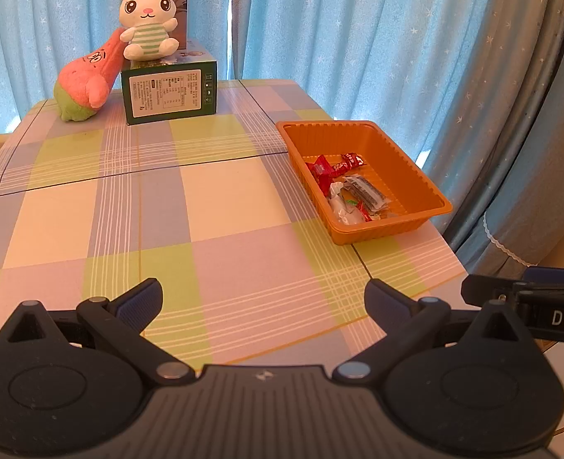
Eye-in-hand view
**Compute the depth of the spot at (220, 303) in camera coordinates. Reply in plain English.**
Maybe 350mm.

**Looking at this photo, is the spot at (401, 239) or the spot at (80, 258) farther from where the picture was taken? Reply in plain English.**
Looks like the spot at (401, 239).

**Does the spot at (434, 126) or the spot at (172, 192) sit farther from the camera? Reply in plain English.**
The spot at (434, 126), by depth.

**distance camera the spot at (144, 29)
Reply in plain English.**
The spot at (144, 29) sits about 481mm away.

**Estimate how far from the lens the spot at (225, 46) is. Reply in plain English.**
The camera is 772mm from the spot at (225, 46).

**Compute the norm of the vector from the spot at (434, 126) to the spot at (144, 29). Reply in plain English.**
It's about 1012mm.

